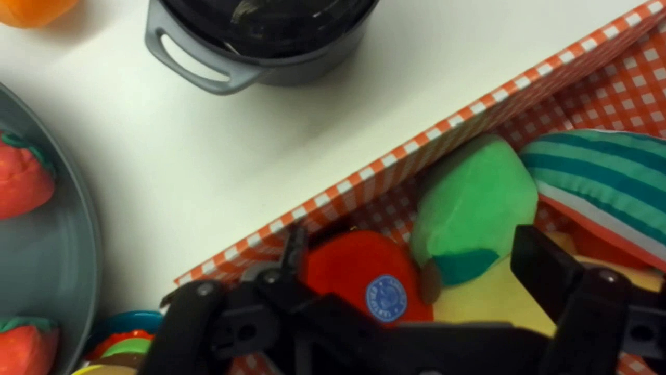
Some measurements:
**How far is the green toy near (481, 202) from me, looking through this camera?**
7.6 inches

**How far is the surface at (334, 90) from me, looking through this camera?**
9.9 inches

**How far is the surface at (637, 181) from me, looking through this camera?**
6.8 inches

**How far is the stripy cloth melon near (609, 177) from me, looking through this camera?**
7.1 inches

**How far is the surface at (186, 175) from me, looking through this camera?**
9.8 inches

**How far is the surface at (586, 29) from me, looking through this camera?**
10.2 inches

